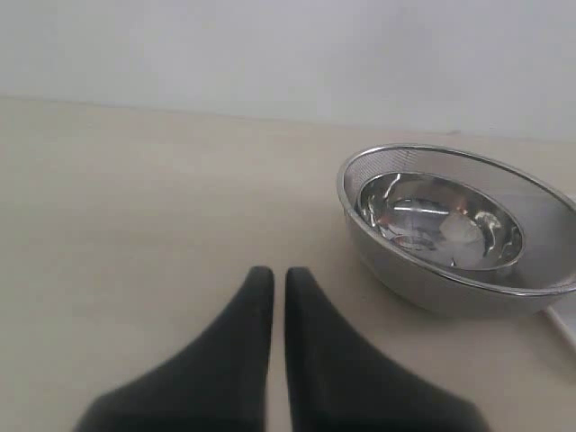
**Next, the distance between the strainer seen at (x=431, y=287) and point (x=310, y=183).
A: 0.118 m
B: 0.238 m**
B

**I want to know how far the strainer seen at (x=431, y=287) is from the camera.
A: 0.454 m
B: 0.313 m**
B

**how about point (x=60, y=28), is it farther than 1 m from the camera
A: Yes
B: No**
B

